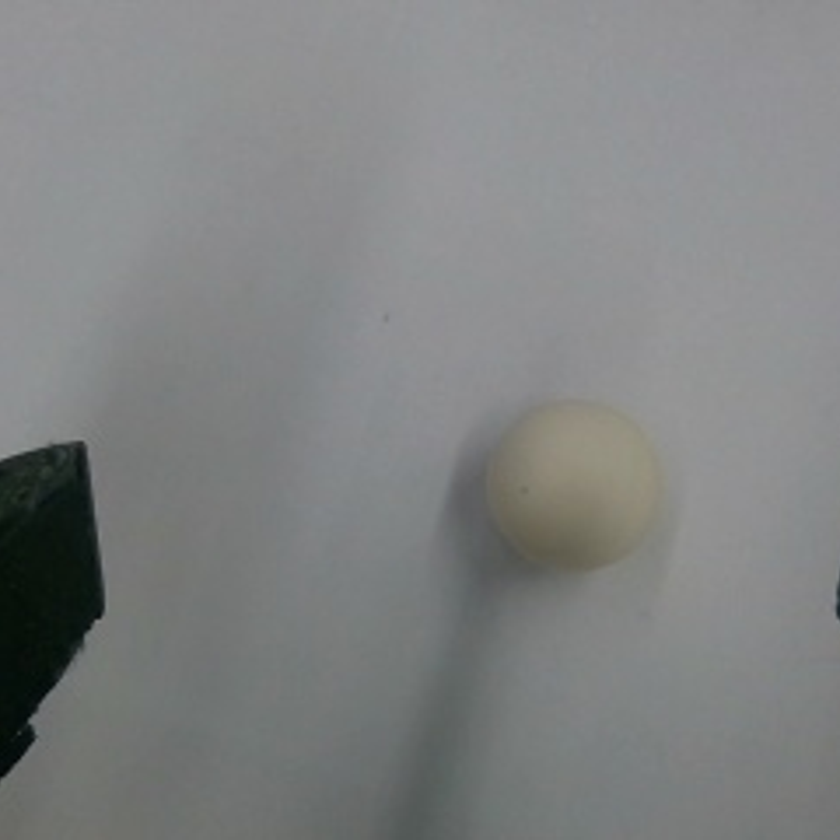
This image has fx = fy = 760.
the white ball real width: 38 millimetres
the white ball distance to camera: 166 millimetres
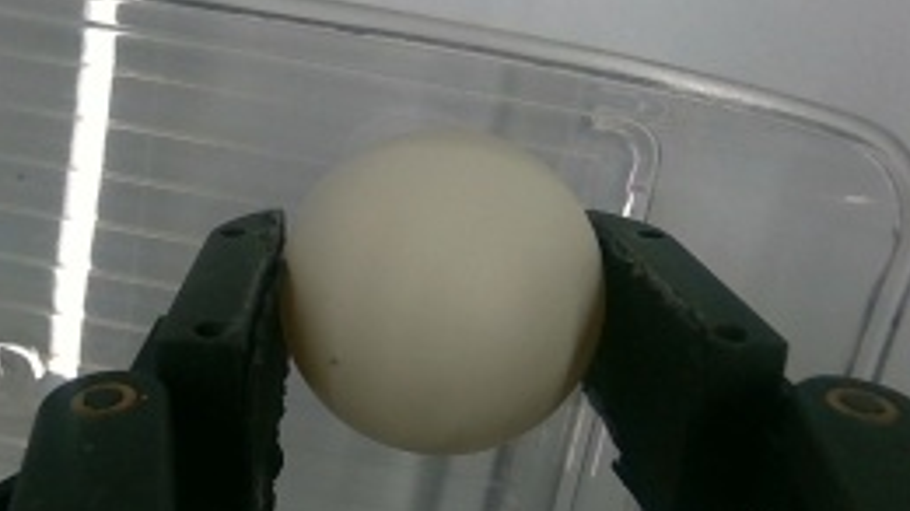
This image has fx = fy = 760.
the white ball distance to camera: 76 millimetres
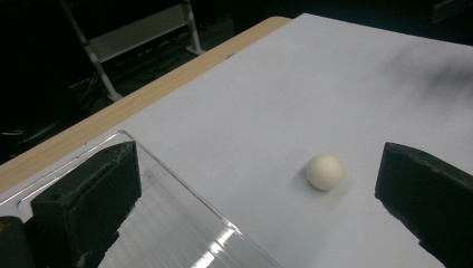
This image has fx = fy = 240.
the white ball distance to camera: 259 millimetres
